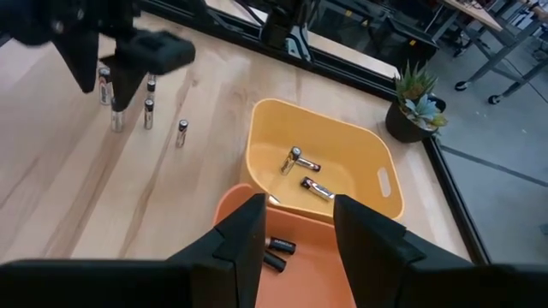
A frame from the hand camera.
To reach the battery seen at (x=183, y=123), the hand has to go left.
Relative to where the gripper currently aims, the orange tray seen at (x=311, y=285) lies 0.029 m to the right and 0.187 m down.
The gap between the jaw tips and the yellow tray seen at (x=337, y=145) is about 0.316 m.
